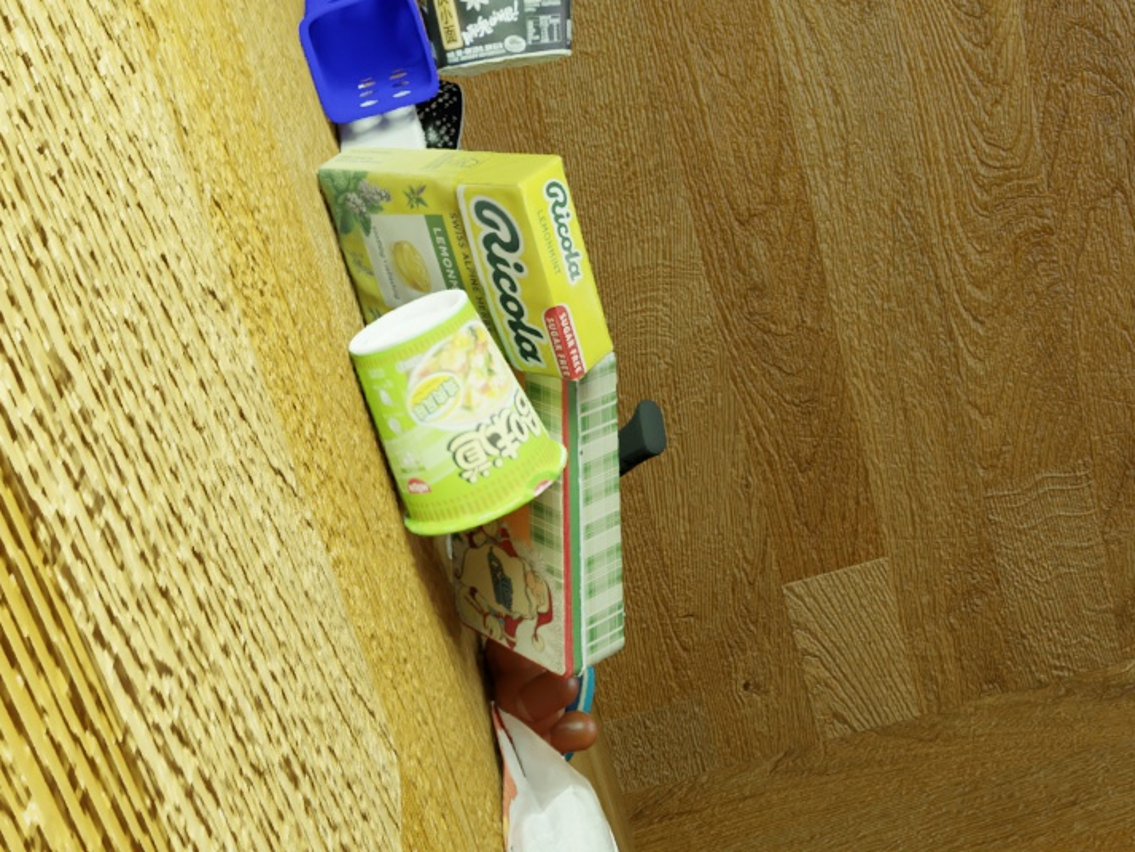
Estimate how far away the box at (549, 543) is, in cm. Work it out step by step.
Opposite edges: (537, 374), (547, 669)
True size ≈ 18.1 cm
Apparent size = sqrt((547 - 537)^2 + (669 - 374)^2) = 295 px
Focal length ≈ 1460 px
Depth = focal length * true size / apparent size = 1460 * 18.1 / 295 = 89.6 cm
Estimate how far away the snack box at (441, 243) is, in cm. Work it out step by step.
Opposite edges: (319, 169), (611, 350)
True size ≈ 19.6 cm
Apparent size = sqrt((611 - 319)^2 + (350 - 169)^2) = 344 px
Depth = focal length * true size / apparent size = 1460 * 19.6 / 344 = 83.2 cm
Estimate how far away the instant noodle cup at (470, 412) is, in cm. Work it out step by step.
Opposite edges: (407, 303), (500, 517)
True size ≈ 12.8 cm
Apparent size = sqrt((500 - 407)^2 + (517 - 303)^2) = 233 px
Depth = focal length * true size / apparent size = 1460 * 12.8 / 233 = 80.2 cm
